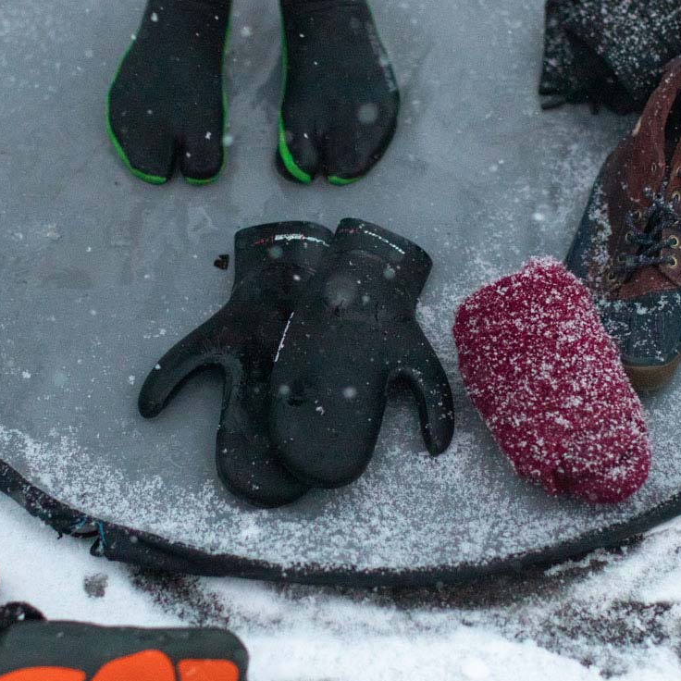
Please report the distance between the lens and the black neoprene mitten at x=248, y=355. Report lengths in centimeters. It's about 84.3 centimeters away.
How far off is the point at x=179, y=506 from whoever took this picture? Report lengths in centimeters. 81.1 centimeters, roughly.
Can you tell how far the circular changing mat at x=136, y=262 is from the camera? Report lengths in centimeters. Maybe 92.6 centimeters.
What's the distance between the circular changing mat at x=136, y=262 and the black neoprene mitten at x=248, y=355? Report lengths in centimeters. Around 14.4 centimeters, point to point.
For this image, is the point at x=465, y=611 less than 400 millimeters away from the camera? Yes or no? No.
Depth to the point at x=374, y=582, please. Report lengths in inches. Somewhere near 30.6 inches.
